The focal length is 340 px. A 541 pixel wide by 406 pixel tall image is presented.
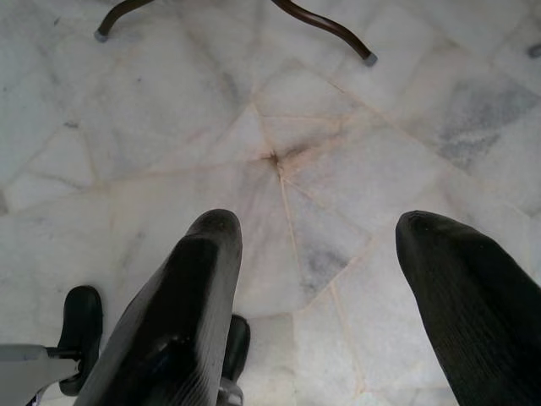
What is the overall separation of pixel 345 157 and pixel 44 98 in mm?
713

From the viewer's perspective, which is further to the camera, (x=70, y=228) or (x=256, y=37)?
(x=256, y=37)

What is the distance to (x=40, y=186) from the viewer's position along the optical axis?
73.7 cm

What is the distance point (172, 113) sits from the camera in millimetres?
765

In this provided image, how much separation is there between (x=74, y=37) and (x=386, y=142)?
0.799m

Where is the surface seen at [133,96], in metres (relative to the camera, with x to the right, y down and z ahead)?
(-0.316, -0.242, 0.783)

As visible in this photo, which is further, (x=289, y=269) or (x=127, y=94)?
(x=127, y=94)

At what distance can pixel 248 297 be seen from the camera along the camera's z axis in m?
0.675

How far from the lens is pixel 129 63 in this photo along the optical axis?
0.811 meters

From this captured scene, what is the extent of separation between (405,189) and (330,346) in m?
0.351

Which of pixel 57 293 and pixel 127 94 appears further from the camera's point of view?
pixel 127 94

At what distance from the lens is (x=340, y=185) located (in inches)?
28.15

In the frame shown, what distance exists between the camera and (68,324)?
0.637 metres

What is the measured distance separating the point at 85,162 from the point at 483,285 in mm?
822

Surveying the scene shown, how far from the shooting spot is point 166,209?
71.7 centimetres

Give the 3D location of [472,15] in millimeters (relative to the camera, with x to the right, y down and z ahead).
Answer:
(508, -469, 851)

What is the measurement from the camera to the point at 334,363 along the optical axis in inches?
25.43

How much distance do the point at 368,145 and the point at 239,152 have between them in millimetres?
279

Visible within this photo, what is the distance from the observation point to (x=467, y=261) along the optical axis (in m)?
0.067

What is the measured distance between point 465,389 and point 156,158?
743 mm

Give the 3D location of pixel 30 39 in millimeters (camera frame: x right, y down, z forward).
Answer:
(-603, -409, 852)
